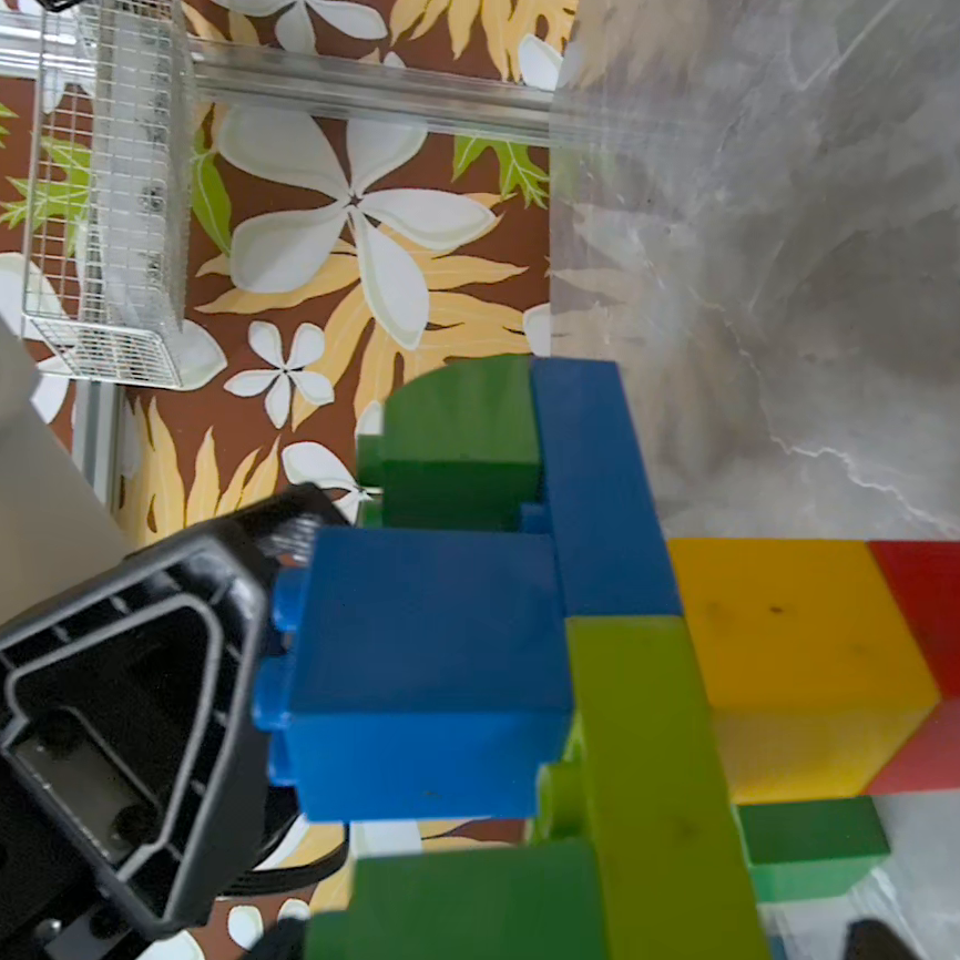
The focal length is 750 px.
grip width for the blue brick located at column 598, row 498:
0.8 in
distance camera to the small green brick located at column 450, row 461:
5.3 in
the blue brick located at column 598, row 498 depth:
5.2 in
